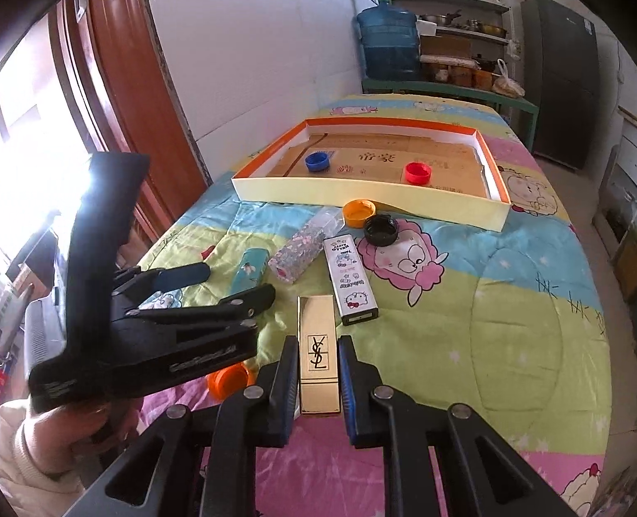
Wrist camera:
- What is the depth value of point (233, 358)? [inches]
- Approximately 4.5 in.
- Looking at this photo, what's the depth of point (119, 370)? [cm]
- About 7.0 cm.
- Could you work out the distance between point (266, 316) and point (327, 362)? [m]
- Estimated: 0.087 m.
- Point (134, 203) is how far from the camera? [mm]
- 81 mm, roughly.
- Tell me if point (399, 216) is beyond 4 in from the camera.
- Yes.
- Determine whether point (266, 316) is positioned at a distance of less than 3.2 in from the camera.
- No.
